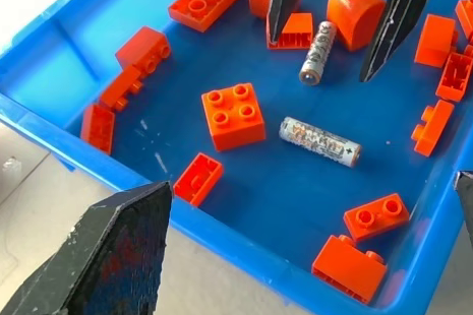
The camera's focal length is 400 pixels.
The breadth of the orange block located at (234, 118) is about 3 cm.
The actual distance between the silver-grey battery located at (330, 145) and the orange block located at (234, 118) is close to 5 cm.
